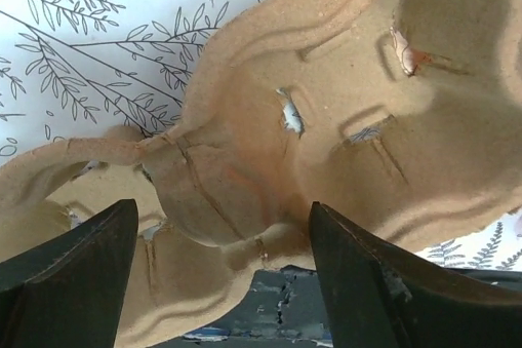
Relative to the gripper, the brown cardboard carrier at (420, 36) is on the right.
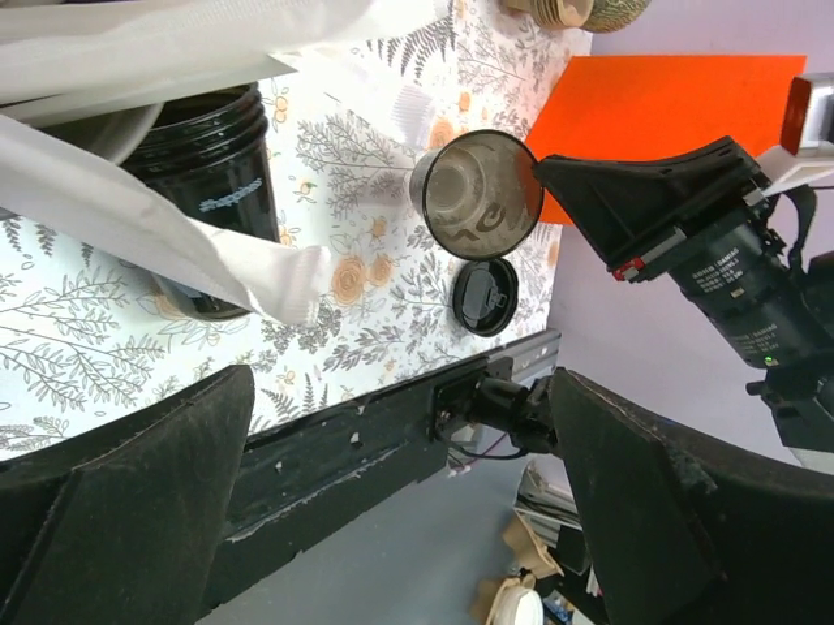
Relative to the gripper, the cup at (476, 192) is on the right.
